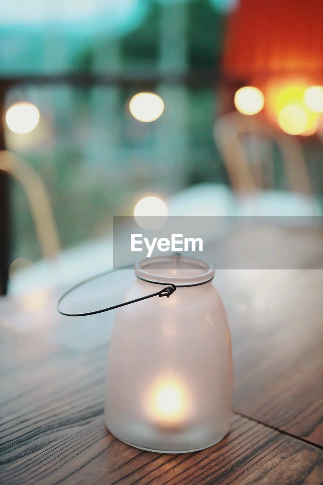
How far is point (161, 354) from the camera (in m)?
0.406
